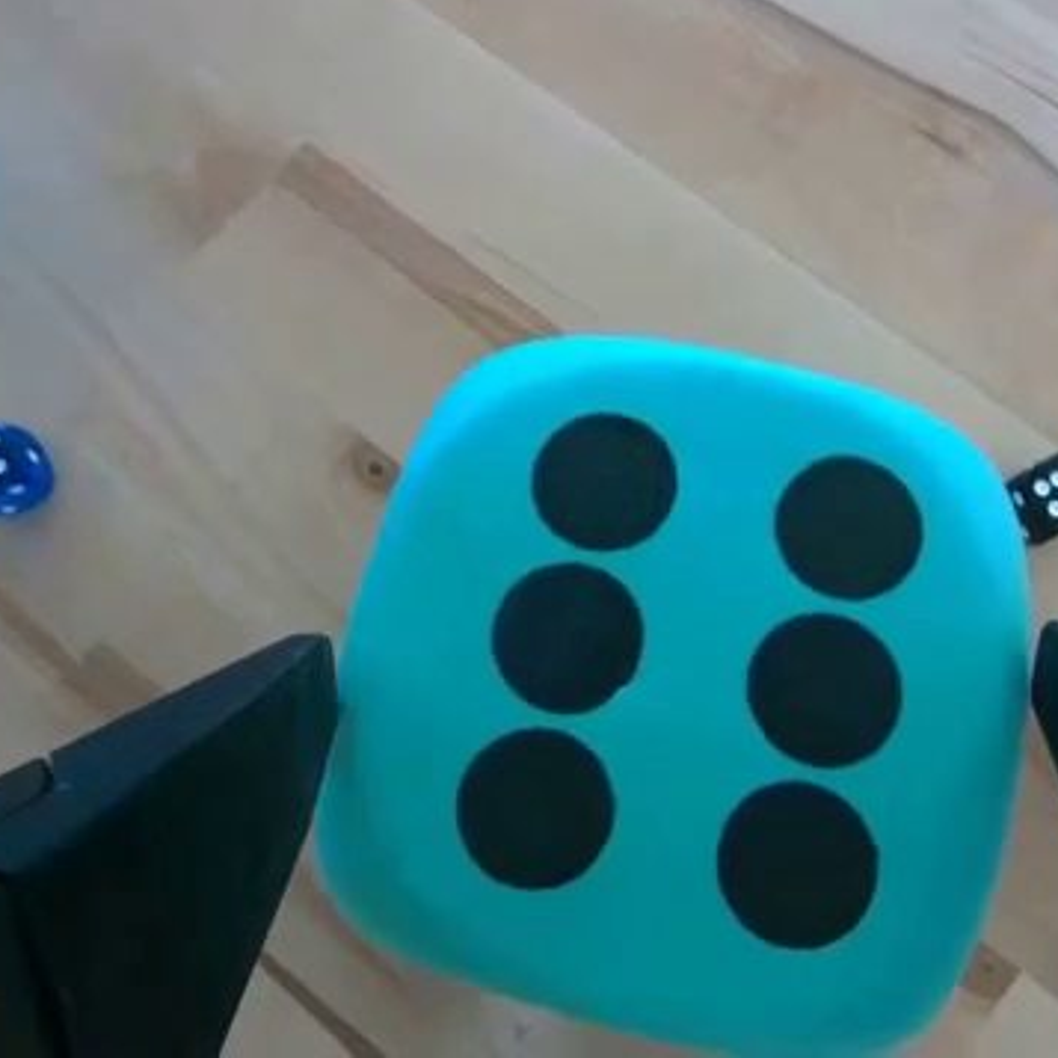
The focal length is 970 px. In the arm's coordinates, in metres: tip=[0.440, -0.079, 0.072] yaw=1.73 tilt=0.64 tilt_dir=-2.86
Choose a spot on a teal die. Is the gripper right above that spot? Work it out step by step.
Teal die: at (683, 689)
Spot straight below the gripper: (711, 684)
Error right in the image ≈ -0.003 m
Error up in the image ≈ -0.001 m
Image right, in the arm's axes = (cos(yaw), sin(yaw)) = (cos(1.73), sin(1.73)) = (-0.159, 0.987)
Image up, in the arm's axes = (-sin(yaw), cos(yaw)) = (-0.987, -0.159)
Move = error right * image right + error up * image up = -0.003 * (-0.159, 0.987) + (-0.001) * (-0.987, -0.159) = (0.001, -0.003) m
New position = tip + move = (0.440, -0.079) + (0.001, -0.003) = (0.441, -0.082) m
Length of the move = sqrt(0.001^2 + (-0.003)^2) = 0.003 m
Lined up (within 0.02 m)? 0.003 < 0.02, so yes
